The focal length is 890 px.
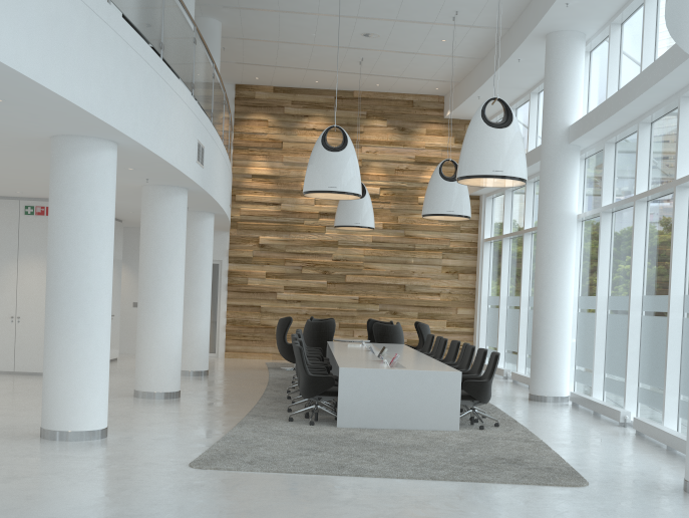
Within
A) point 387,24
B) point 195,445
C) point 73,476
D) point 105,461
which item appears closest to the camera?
point 73,476

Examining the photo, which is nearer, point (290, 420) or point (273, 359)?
point (290, 420)

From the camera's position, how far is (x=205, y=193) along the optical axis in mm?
13904

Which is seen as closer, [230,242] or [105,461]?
[105,461]

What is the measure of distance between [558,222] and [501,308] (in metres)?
5.81

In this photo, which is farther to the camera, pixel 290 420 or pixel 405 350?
pixel 405 350

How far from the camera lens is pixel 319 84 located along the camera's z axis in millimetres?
21847

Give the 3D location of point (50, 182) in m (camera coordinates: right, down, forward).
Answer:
(-3.01, -0.78, 9.37)

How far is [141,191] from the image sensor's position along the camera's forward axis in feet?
43.6

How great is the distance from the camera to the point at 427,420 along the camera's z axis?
10712 mm

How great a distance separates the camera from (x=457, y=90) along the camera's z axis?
68.9 ft

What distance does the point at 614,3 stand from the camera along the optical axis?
13406 mm

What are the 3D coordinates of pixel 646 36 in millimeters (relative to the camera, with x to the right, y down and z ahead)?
(4214, -3093, 12464)

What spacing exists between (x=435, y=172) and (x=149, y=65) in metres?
6.99

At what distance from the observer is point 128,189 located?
13.9 metres

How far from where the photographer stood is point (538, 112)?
1877 cm

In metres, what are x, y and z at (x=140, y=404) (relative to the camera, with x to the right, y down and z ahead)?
(-2.81, 2.01, 12.33)

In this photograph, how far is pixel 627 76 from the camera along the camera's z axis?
536 inches

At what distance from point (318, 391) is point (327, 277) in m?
11.3

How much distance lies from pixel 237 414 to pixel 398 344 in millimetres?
5898

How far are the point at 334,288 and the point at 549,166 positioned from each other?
27.7 ft

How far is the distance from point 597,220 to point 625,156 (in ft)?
5.00

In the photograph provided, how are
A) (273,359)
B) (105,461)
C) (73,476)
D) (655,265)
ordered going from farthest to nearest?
(273,359)
(655,265)
(105,461)
(73,476)
